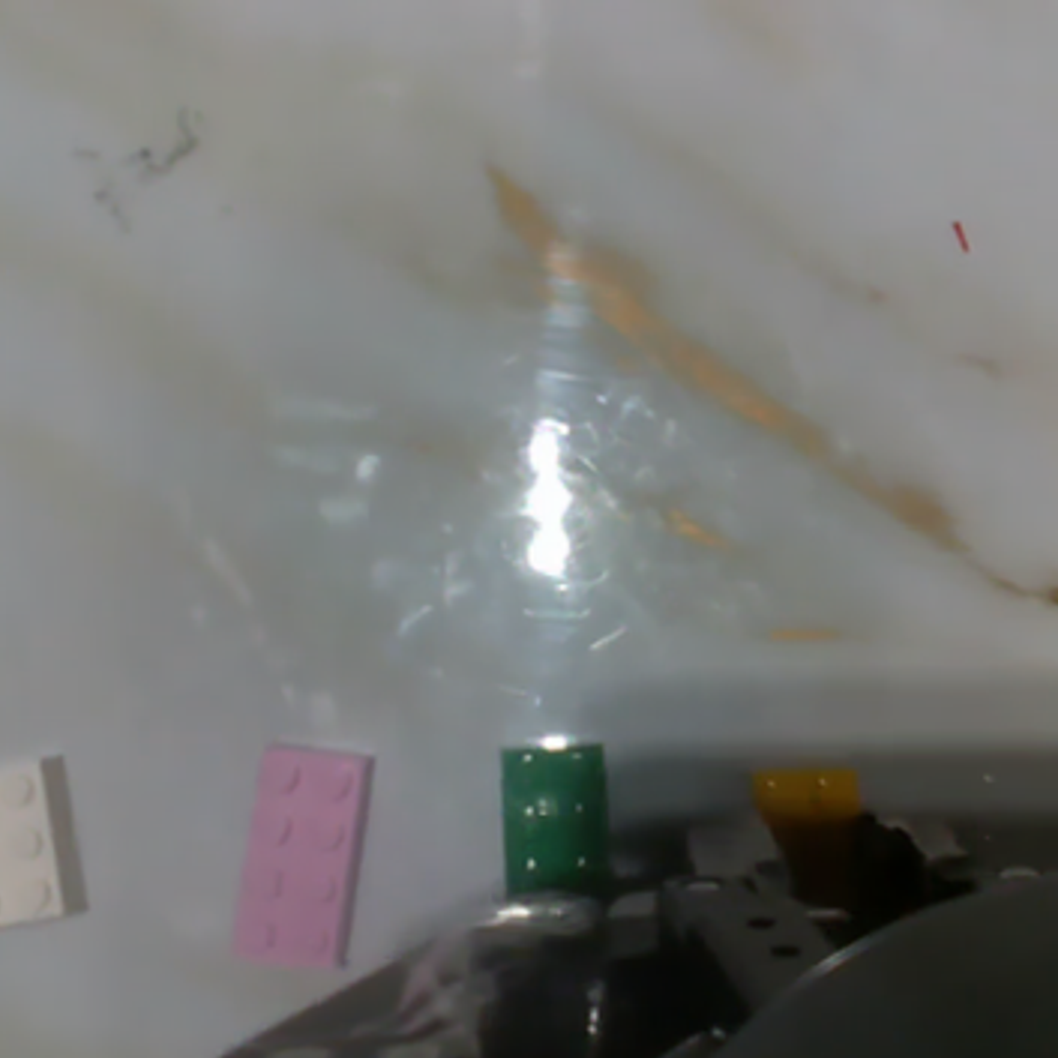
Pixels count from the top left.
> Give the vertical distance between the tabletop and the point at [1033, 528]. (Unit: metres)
Its height is 0.000 m.
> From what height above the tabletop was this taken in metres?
The camera is at 0.219 m.
